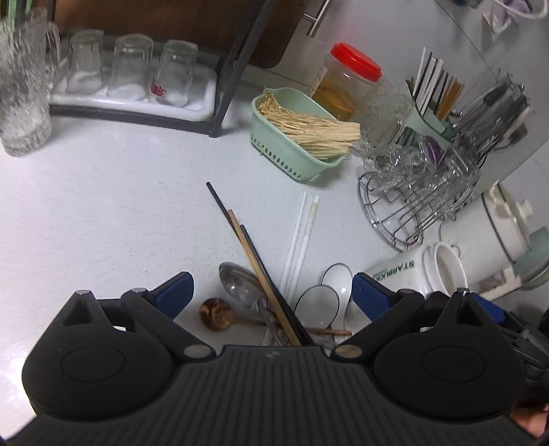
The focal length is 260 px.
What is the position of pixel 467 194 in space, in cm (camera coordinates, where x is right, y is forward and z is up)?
(38.2, 40.3, 4.3)

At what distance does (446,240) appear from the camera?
449mm

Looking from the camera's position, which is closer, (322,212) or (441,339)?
(441,339)

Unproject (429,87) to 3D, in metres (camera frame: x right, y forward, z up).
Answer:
(0.269, 0.344, 0.223)

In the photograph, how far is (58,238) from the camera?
0.17 meters

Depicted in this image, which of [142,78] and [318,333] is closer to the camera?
[318,333]

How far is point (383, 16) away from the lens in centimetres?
31.5

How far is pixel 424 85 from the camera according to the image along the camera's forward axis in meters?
0.35

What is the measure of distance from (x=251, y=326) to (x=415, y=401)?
0.20 meters

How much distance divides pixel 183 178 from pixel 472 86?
2.185 ft

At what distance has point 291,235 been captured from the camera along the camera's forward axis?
29.9 cm

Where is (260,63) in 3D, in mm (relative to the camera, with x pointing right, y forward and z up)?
(-19, 319, 217)

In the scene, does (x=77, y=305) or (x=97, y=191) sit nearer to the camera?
(x=77, y=305)

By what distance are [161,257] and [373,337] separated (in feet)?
0.66

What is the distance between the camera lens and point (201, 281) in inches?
8.80

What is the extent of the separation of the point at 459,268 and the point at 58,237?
40.0 cm

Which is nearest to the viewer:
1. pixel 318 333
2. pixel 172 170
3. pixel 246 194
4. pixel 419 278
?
pixel 419 278

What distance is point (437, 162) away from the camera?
34.6 cm

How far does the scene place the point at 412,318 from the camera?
78mm

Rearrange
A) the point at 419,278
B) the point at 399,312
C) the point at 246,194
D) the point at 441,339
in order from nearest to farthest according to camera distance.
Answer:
the point at 441,339 → the point at 399,312 → the point at 419,278 → the point at 246,194

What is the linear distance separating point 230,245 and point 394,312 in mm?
198

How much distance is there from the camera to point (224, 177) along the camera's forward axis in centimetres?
29.9

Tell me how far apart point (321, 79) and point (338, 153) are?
144 millimetres
